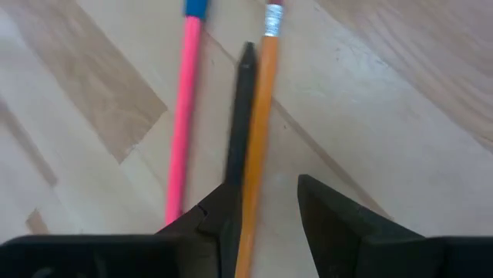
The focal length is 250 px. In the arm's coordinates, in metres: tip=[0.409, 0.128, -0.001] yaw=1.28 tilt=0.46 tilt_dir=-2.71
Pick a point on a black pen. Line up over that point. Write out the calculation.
Black pen: at (244, 109)
Spot straight below the gripper: (275, 179)
Error right in the image ≈ -0.014 m
Error up in the image ≈ 0.033 m
Image right, in the arm's axes = (cos(yaw), sin(yaw)) = (cos(1.28), sin(1.28)) = (0.287, 0.958)
Image up, in the arm's axes = (-sin(yaw), cos(yaw)) = (-0.958, 0.287)
Move = error right × image right + error up × image up = -0.014 × (0.287, 0.958) + 0.033 × (-0.958, 0.287) = (-0.036, -0.004) m
New position = tip + move = (0.409, 0.128) + (-0.036, -0.004) = (0.373, 0.124) m
Distance to move = √((-0.036)² + (-0.004)²) = 0.036 m
Lined up before the move (within 0.02 m)? 0.036 ≥ 0.02, so no
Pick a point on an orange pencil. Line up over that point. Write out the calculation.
Orange pencil: at (261, 131)
Spot straight below the gripper: (275, 179)
Error right in the image ≈ -0.007 m
Error up in the image ≈ 0.023 m
Image right, in the arm's axes = (cos(yaw), sin(yaw)) = (cos(1.28), sin(1.28)) = (0.287, 0.958)
Image up, in the arm's axes = (-sin(yaw), cos(yaw)) = (-0.958, 0.287)
Move = error right × image right + error up × image up = -0.007 × (0.287, 0.958) + 0.023 × (-0.958, 0.287) = (-0.024, 0.000) m
New position = tip + move = (0.409, 0.128) + (-0.024, 0.000) = (0.385, 0.128) m
Distance to move = √((-0.024)² + 0.000²) = 0.024 m
Lined up before the move (within 0.02 m)? 0.024 ≥ 0.02, so no
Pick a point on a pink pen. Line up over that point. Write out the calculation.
Pink pen: at (183, 116)
Spot straight below the gripper: (275, 179)
Error right in the image ≈ -0.048 m
Error up in the image ≈ 0.032 m
Image right, in the arm's axes = (cos(yaw), sin(yaw)) = (cos(1.28), sin(1.28)) = (0.287, 0.958)
Image up, in the arm's axes = (-sin(yaw), cos(yaw)) = (-0.958, 0.287)
Move = error right × image right + error up × image up = -0.048 × (0.287, 0.958) + 0.032 × (-0.958, 0.287) = (-0.044, -0.037) m
New position = tip + move = (0.409, 0.128) + (-0.044, -0.037) = (0.365, 0.091) m
Distance to move = √((-0.044)² + (-0.037)²) = 0.057 m
Lined up before the move (within 0.02 m)? 0.057 ≥ 0.02, so no
